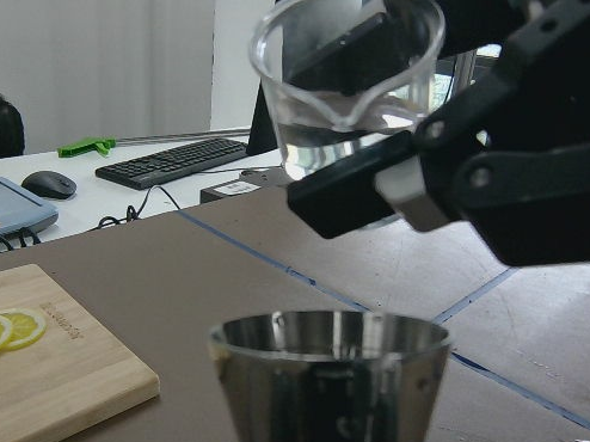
Question: I'm wondering how far point <98, 40> is from point <472, 335>. Give it in centimetres.
Answer: 255 centimeters

Question: Estimate the camera's range to point <571, 50>. Give it in centimetres.
Answer: 12 centimeters

Question: Point <472, 335> and point <434, 137>: which one is nearer to the camera?
Answer: Point <434, 137>

